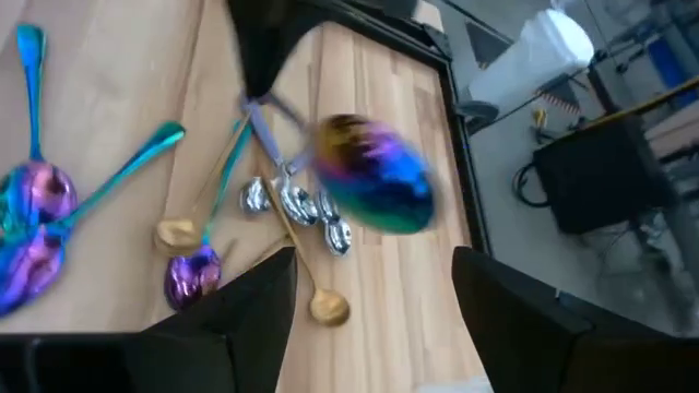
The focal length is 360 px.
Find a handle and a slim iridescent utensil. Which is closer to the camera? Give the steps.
Handle: pixel (168, 134), depth ≈ 32.7 cm
Slim iridescent utensil: pixel (192, 273), depth ≈ 27.2 cm
Compare the depths: 27.2 < 32.7
Closer to the camera: slim iridescent utensil
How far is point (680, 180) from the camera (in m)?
2.197
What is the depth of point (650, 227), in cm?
229.1
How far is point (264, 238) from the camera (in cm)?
34.2
